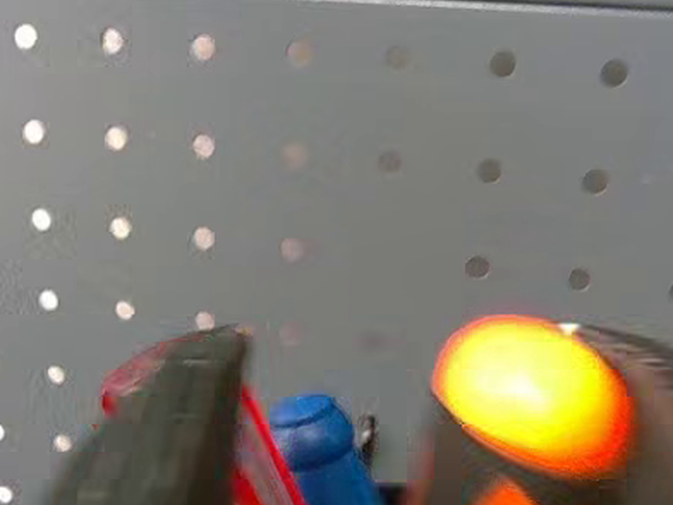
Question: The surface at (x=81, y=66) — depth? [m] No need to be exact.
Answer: 0.19

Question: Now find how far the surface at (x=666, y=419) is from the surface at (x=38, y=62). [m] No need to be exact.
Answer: 0.19

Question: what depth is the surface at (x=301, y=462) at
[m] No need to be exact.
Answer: 0.12

